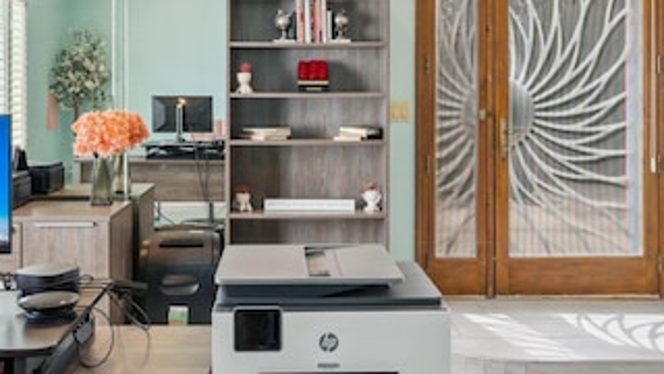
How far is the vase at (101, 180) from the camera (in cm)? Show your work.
Endpoints: (101, 156), (101, 205)
Actual span ≈ 24.7 cm
Span in the image = 205 - 156 = 49 px
Focal length ≈ 780 px
Distance = focal length × actual span / span in the image = 780 × 24.7 / 49 = 393.2 cm
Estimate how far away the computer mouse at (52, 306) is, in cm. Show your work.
Endpoints: (18, 305), (78, 305)
Actual span ≈ 11.7 cm
Span in the image = 78 - 18 = 60 px
Distance = focal length × actual span / span in the image = 780 × 11.7 / 60 = 152.1 cm
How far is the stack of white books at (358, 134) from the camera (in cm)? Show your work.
Endpoints: (336, 134), (382, 134)
Actual span ≈ 24.3 cm
Span in the image = 382 - 336 = 46 px
Distance = focal length × actual span / span in the image = 780 × 24.3 / 46 = 412.0 cm
